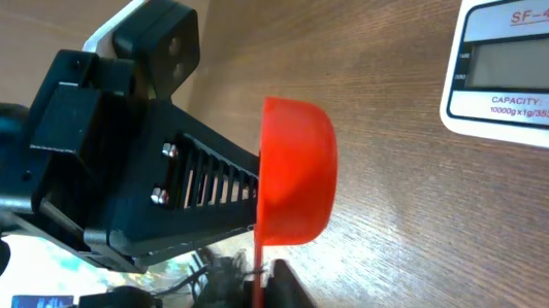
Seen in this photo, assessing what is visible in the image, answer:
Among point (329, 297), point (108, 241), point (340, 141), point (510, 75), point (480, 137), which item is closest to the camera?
point (108, 241)

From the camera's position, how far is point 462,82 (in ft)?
0.574

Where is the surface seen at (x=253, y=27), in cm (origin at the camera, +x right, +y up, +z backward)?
(-3.3, 19.8, -52.0)

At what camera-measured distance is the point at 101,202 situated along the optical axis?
123mm

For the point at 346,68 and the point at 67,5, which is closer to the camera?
the point at 346,68

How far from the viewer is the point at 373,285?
0.227m

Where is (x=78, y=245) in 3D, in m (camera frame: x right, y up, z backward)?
(-0.080, -0.038, -0.132)

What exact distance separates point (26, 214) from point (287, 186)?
83 mm

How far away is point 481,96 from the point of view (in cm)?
16.6

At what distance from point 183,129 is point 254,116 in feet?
1.022

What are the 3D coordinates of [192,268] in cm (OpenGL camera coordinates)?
(-12.2, -17.1, -49.3)

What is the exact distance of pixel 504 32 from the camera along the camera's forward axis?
15.8cm

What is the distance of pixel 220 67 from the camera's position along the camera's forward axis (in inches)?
25.37

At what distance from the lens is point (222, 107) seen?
0.593 meters

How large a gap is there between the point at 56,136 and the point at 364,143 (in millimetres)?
206

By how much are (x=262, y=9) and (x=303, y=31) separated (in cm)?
15.5

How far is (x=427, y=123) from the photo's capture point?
21.1cm

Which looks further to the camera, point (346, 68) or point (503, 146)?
point (346, 68)

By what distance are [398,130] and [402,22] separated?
8.0 cm

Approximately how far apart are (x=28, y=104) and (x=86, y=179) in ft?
2.480

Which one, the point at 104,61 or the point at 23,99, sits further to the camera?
the point at 23,99

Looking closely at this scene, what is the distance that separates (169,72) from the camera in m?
0.182

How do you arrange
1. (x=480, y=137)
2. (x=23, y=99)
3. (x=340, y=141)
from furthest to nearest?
(x=23, y=99), (x=340, y=141), (x=480, y=137)
